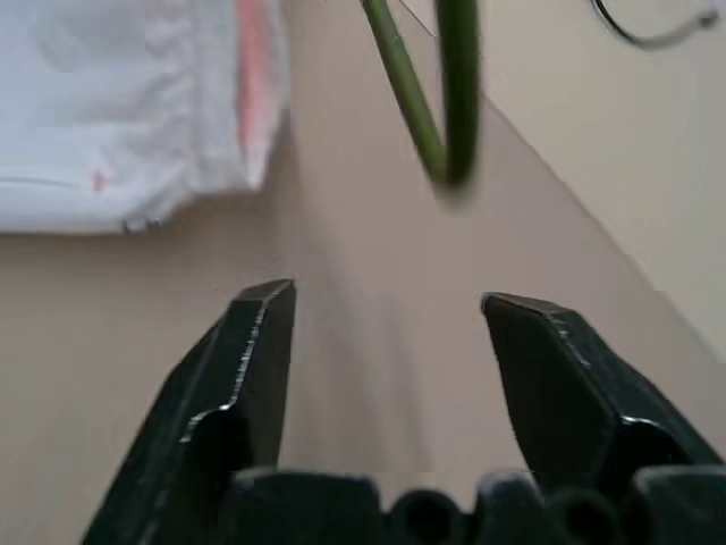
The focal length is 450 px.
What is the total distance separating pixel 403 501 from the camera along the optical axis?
6.3 cm

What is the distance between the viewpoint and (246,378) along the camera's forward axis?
63mm

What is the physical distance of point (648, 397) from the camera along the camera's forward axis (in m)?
0.062

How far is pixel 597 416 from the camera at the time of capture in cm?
6.2

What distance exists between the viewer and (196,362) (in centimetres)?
6.6

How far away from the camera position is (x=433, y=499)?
63 millimetres

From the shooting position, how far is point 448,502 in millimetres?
63

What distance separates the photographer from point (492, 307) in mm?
101

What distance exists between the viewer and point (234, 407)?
0.197 feet
